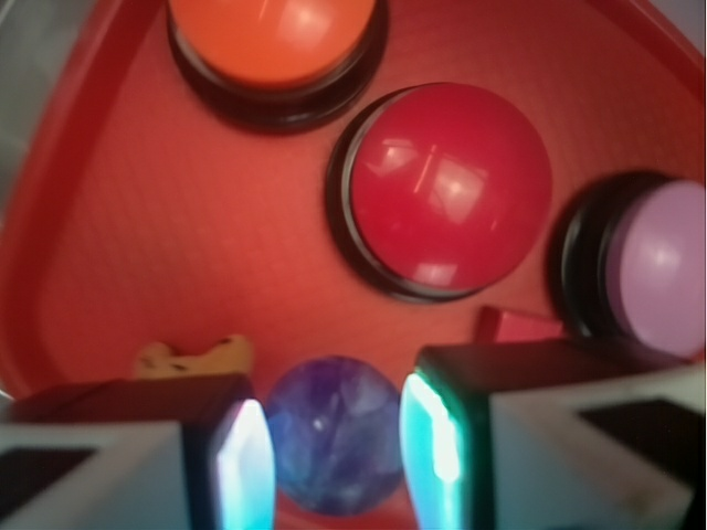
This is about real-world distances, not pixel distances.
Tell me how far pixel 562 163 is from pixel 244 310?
153 millimetres

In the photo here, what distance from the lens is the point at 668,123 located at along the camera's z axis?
0.155 m

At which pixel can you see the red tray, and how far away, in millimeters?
[167,242], 153 millimeters

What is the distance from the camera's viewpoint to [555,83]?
0.496 feet

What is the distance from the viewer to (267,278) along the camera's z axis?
156mm

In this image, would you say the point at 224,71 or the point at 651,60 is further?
the point at 651,60

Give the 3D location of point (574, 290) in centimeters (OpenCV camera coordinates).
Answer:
(9.9, 0.9, 14.7)

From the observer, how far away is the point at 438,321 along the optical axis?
160mm

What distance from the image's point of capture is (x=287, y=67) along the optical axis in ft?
0.382

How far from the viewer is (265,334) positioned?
15.9cm

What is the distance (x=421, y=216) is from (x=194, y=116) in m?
0.101

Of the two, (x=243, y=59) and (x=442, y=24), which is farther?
(x=442, y=24)

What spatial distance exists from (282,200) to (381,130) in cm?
5.4

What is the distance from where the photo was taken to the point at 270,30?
0.112 m

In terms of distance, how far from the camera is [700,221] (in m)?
0.126

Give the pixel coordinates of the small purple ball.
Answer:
(335, 446)

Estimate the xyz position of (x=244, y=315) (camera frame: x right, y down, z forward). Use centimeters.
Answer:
(-3.9, 1.9, 15.8)

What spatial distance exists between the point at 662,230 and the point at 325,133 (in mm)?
135
